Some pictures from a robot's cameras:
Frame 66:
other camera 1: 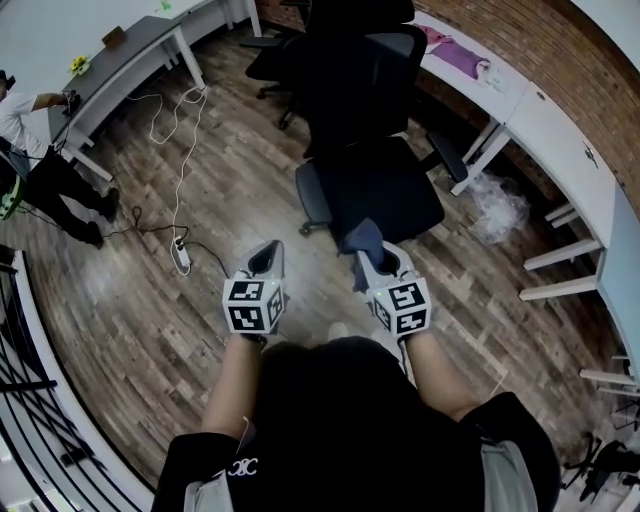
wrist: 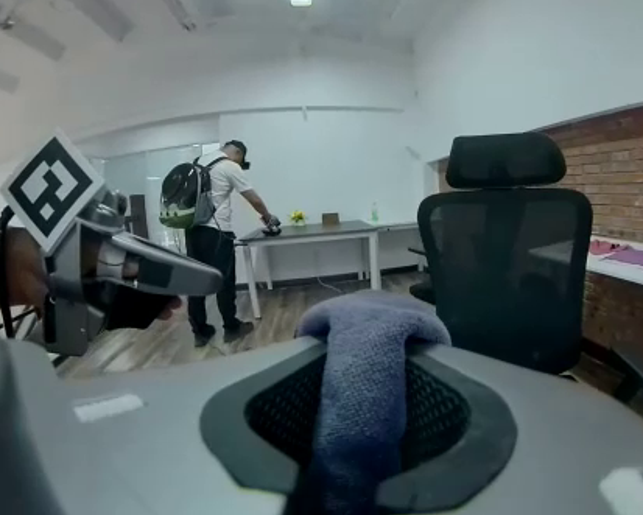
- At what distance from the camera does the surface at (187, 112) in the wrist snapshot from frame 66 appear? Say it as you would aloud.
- Two hundred thirty-five centimetres
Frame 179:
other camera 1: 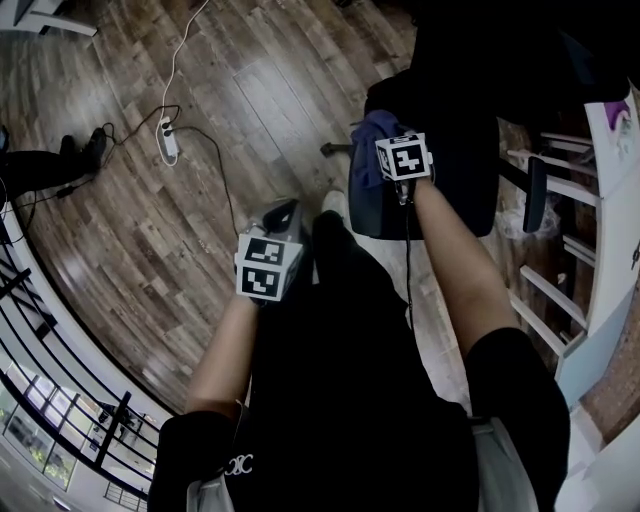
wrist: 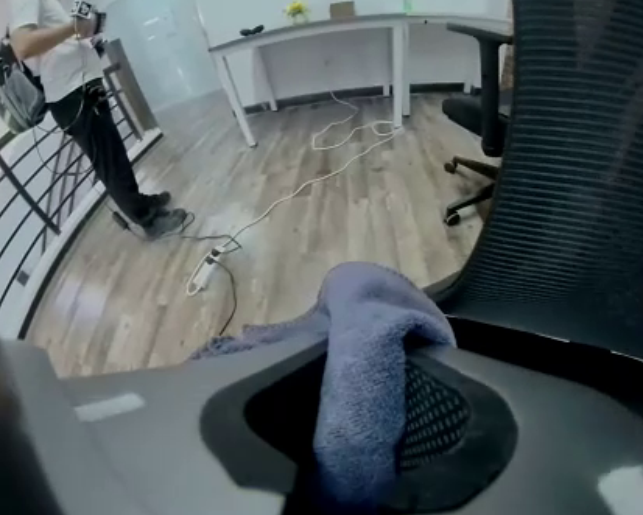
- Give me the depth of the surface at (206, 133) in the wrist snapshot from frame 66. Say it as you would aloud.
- Two hundred fifty-three centimetres
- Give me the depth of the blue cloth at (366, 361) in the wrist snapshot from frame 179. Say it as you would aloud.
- Eight centimetres
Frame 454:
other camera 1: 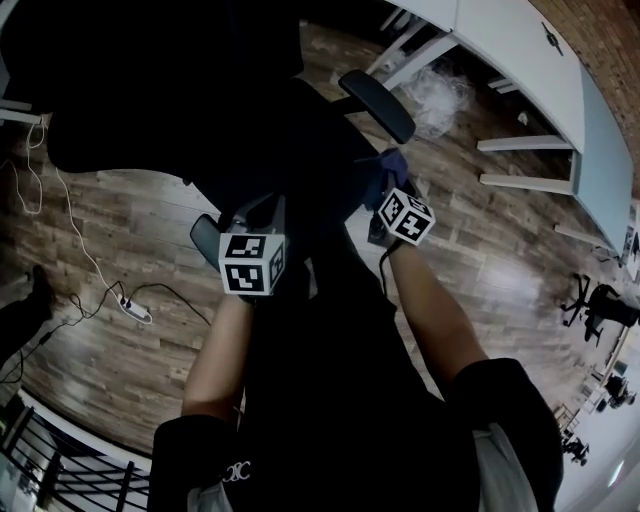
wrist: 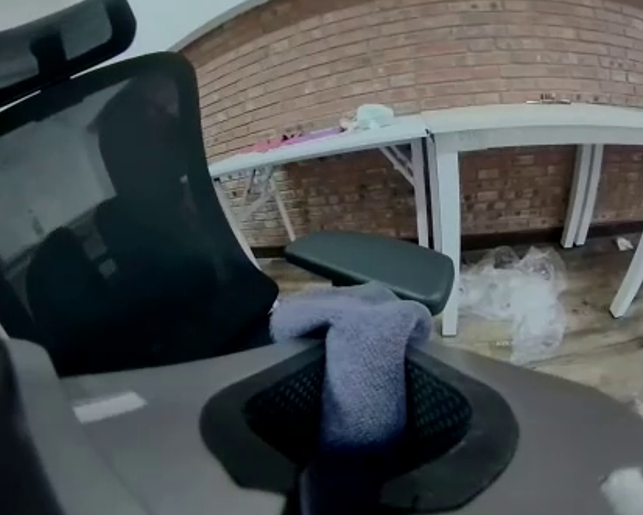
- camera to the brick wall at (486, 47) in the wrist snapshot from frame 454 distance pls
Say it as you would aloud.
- Fifty-seven centimetres
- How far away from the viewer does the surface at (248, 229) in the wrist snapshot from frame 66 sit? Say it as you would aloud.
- Two hundred sixty-eight centimetres
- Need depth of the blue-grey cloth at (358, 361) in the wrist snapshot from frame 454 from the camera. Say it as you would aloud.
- Eight centimetres
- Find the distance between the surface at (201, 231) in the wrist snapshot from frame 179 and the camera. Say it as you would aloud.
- One hundred twenty-two centimetres
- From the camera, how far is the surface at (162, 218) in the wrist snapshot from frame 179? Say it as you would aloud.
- One hundred thirty-seven centimetres
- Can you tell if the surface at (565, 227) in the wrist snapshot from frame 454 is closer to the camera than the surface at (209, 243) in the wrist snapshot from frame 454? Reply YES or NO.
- NO
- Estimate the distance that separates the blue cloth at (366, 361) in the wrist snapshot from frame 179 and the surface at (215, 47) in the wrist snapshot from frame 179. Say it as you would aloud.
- One hundred seventy-eight centimetres
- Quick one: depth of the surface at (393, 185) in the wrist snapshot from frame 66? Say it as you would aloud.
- Two hundred sixty centimetres
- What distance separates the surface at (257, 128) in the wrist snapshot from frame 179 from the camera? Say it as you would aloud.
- One hundred eighty-seven centimetres
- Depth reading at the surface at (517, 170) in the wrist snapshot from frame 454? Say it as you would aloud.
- Eighty-one centimetres
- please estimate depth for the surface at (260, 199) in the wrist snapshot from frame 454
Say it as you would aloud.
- One hundred nine centimetres
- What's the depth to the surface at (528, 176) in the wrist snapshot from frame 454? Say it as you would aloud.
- Eighty centimetres
